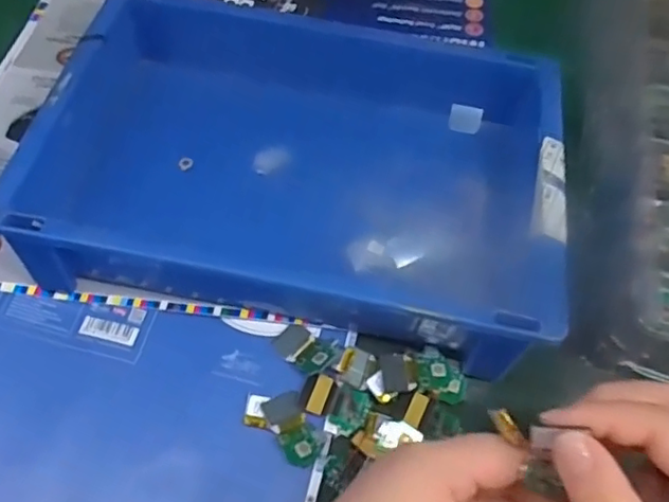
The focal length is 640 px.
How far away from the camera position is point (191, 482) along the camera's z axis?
0.348m

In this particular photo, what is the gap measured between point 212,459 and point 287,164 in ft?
0.633

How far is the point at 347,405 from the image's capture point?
0.358m

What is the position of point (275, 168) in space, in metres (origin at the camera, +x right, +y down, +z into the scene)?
(-0.039, -0.055, 0.430)

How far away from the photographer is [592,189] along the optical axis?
427mm

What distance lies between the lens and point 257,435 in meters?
0.362

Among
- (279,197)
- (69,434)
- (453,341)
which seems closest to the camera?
(69,434)

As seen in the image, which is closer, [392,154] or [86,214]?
[86,214]

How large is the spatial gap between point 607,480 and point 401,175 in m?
0.250

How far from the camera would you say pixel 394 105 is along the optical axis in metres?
0.457

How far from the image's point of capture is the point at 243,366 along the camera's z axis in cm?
36.8

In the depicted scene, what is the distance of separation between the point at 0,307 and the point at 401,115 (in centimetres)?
28.8

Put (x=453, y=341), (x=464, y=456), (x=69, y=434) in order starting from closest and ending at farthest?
(x=464, y=456) < (x=69, y=434) < (x=453, y=341)

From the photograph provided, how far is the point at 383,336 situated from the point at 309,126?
0.158 meters

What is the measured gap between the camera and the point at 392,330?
38.0 centimetres

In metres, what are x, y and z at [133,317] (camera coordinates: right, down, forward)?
(-0.119, 0.039, 0.378)

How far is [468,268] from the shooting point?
40.4 cm

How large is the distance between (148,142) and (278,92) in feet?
0.324

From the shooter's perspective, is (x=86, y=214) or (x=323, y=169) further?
(x=323, y=169)

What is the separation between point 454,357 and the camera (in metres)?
0.381

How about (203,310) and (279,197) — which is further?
(279,197)

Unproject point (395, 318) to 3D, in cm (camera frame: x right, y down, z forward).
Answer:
(3.6, 3.9, 38.1)

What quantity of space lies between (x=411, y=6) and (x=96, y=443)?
0.425 m
